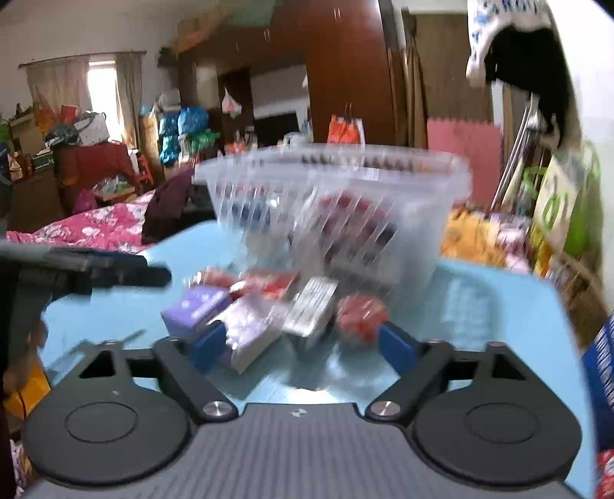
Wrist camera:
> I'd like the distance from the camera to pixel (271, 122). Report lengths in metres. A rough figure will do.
Estimated at 2.94 m.
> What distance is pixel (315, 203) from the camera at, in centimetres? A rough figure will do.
About 24 cm.
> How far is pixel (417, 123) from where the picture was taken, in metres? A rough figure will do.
2.26 m.
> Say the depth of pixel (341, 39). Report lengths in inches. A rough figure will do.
The depth is 77 in.
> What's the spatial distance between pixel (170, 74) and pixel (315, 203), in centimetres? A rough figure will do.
roughly 422 cm
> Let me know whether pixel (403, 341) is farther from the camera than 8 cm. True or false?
true
